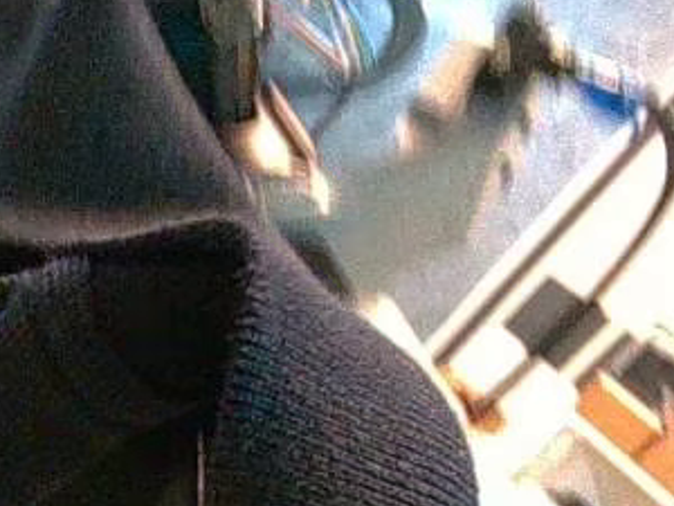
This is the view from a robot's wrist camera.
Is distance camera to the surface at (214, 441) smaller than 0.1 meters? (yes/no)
Yes.
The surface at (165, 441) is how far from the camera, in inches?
~3.6 inches.
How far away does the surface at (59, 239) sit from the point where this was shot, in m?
~0.104 meters.
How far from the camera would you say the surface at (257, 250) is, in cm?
~8.0 centimeters.
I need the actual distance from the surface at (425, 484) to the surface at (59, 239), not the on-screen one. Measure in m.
~0.057 meters.
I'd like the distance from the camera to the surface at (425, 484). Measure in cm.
~6.8 centimeters.
